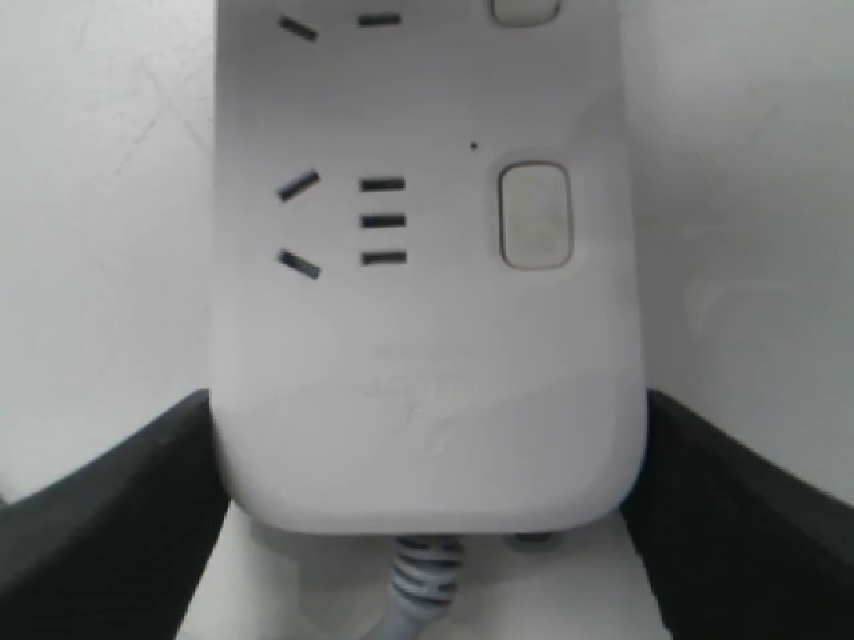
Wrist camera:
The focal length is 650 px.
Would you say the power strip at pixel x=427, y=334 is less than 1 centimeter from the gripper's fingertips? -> no
